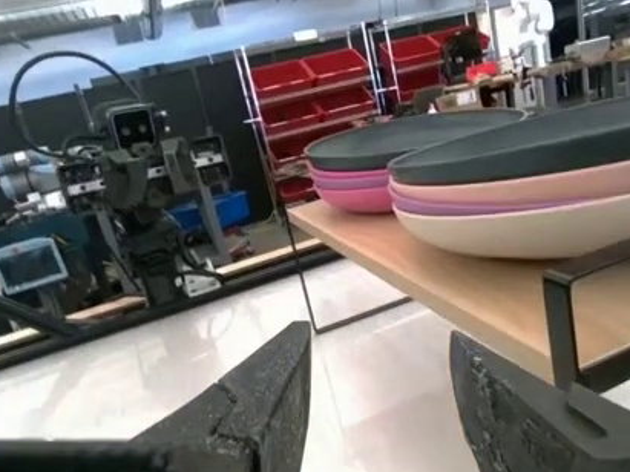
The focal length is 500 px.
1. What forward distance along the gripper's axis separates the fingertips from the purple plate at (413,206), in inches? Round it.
approximately 5 in
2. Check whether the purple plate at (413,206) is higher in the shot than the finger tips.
yes
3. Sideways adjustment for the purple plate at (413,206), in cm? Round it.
3 cm to the right
